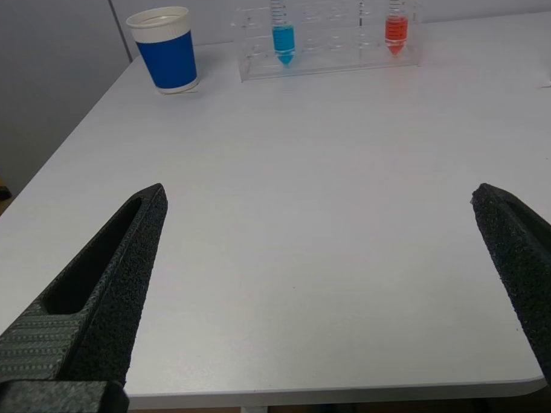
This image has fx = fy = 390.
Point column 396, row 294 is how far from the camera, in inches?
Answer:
~9.7in
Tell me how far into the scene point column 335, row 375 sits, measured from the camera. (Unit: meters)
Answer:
~0.211m
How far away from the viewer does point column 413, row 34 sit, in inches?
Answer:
~19.5in
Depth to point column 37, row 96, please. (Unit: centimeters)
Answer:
~80.3cm
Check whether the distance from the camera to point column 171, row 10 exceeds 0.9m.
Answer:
no
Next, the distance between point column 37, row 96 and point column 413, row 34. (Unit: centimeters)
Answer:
~73.0cm
